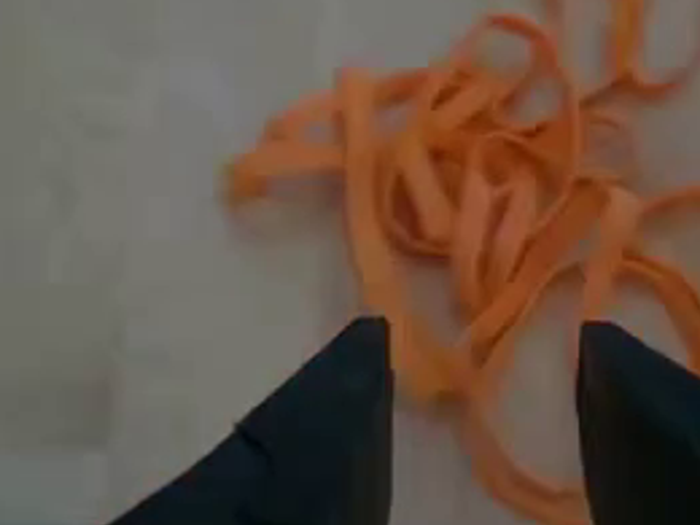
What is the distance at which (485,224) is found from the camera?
0.199m

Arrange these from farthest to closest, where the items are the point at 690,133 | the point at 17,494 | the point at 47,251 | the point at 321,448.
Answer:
1. the point at 690,133
2. the point at 47,251
3. the point at 17,494
4. the point at 321,448

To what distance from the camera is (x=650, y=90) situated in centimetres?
22.9

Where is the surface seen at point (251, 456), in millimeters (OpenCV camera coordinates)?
(-8, 15, 71)

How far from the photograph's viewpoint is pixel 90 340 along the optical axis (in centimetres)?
18.3

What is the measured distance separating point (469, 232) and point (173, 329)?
0.223 ft

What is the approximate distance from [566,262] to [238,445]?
14.2cm

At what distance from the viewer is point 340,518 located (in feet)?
0.226

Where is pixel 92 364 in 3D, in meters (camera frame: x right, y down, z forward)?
(-0.052, 0.020, 0.181)

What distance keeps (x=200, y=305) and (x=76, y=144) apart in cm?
4.9

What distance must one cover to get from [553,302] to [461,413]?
1.35 inches

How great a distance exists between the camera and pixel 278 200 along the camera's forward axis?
0.201 meters

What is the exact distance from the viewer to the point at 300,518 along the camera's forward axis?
0.203 ft

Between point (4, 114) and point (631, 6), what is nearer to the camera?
point (4, 114)

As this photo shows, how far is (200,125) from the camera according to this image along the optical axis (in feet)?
0.684

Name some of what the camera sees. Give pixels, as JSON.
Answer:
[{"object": "bands", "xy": [520, 235]}]

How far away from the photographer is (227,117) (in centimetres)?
21.0

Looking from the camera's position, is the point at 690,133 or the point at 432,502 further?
the point at 690,133
